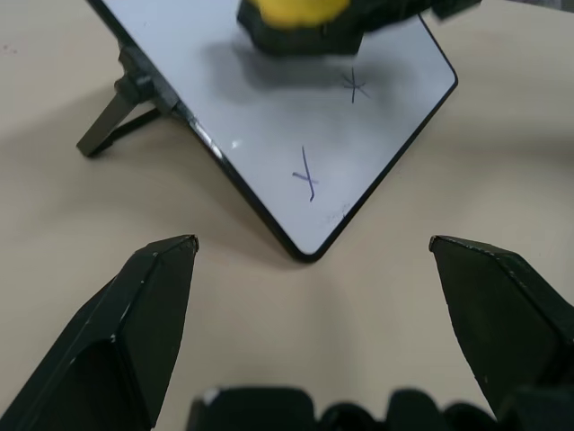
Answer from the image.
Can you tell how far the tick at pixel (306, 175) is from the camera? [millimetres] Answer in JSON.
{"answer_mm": 200}

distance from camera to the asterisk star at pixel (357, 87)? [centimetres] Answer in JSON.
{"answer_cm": 24}

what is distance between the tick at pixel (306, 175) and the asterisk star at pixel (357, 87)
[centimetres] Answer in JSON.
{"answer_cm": 9}

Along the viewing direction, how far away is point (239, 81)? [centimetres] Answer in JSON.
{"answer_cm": 19}

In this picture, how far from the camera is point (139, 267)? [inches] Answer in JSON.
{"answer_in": 3}

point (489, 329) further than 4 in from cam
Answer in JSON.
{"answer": false}

